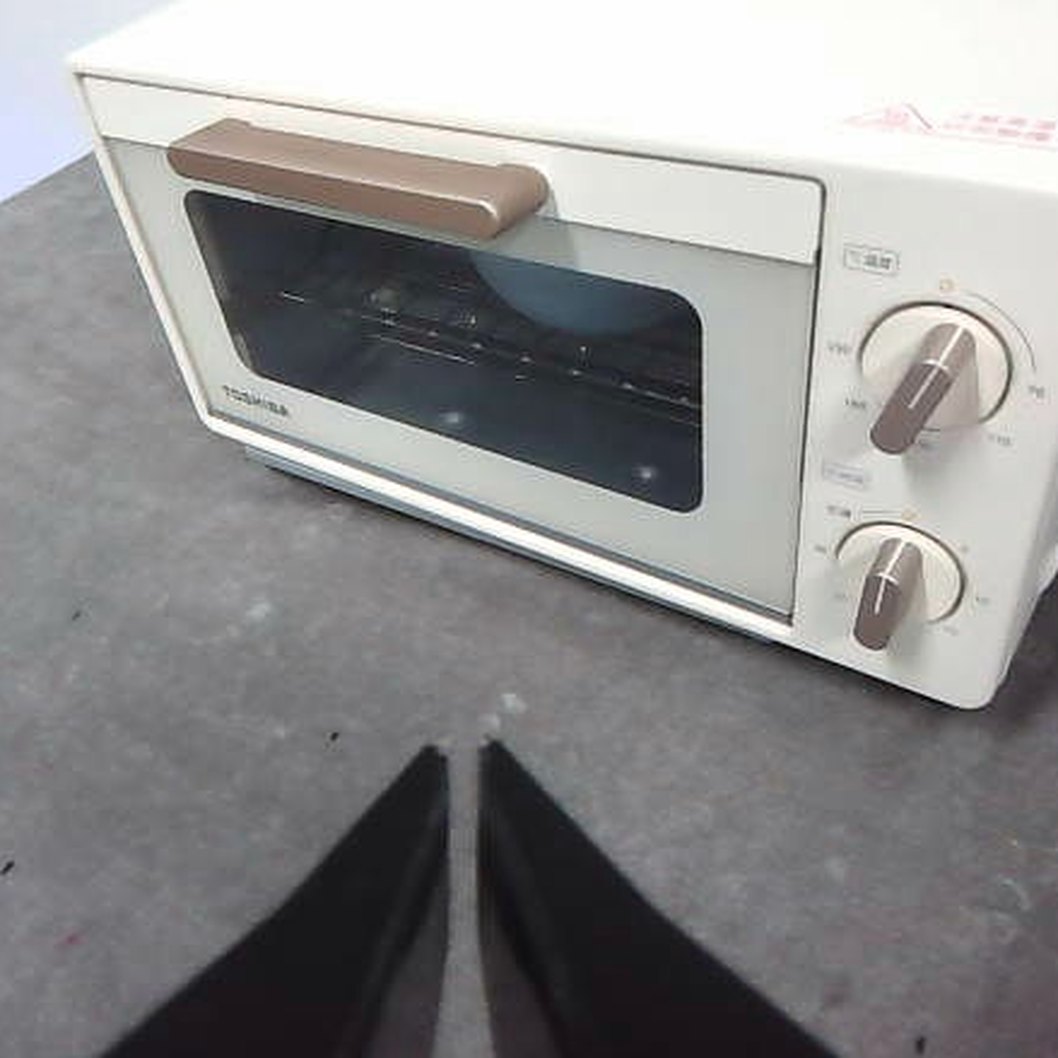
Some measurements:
**Turn this photo 90° to the right: does the handle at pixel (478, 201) end up below or above the knob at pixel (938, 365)?**
Above

**A vertical line sweeps across the photo from right to left. Which does it reach last, the knob or the handle?**
The handle

